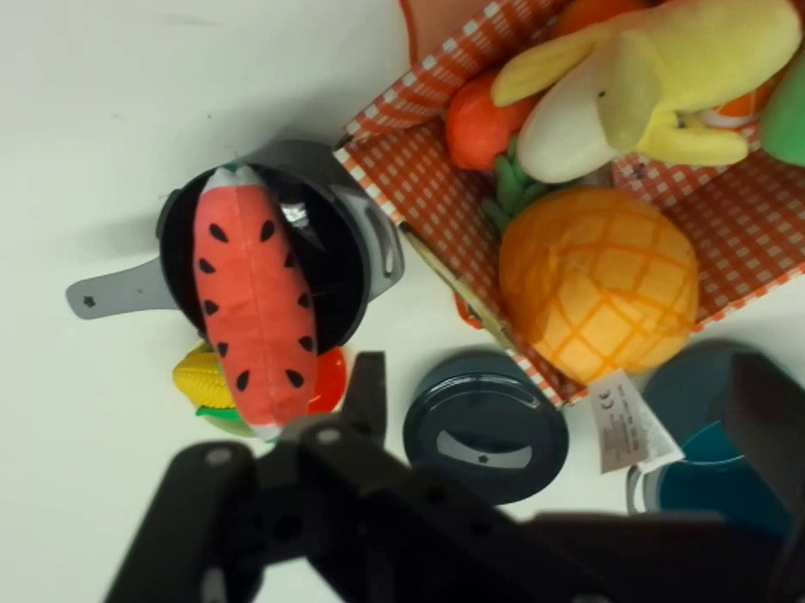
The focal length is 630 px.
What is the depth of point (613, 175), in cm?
35.5
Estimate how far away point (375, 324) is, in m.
0.43
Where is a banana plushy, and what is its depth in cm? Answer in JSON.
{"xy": [704, 50], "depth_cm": 25.0}
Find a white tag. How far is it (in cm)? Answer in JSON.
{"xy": [627, 426], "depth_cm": 25.9}
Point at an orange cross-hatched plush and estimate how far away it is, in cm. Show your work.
Position in the image: (601, 277)
Opposite edges: (504, 308), (695, 254)
Apparent size = √((695 − 504)² + (308 − 254)²) = 198 px
Real size ≈ 8.9 cm
Distance = focal length × real size / apparent size = 630 × 8.9 / 198 = 28.3 cm
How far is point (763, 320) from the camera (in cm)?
40.4
